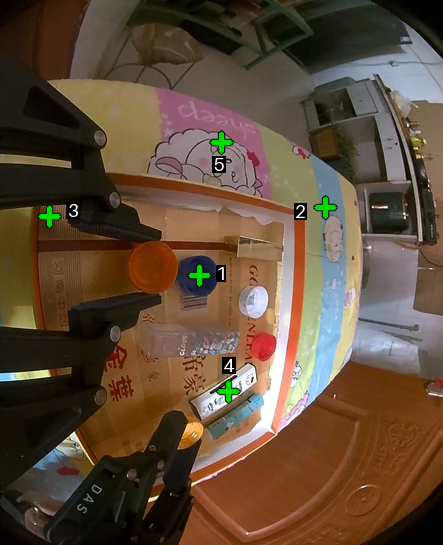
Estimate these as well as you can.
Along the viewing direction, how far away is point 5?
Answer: 17.5 cm
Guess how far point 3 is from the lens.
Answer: 8.9 cm
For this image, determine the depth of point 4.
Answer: 18.3 cm
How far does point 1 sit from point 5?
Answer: 12.8 cm
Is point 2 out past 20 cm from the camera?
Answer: yep
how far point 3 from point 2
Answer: 36.4 cm
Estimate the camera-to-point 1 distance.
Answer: 15.6 cm
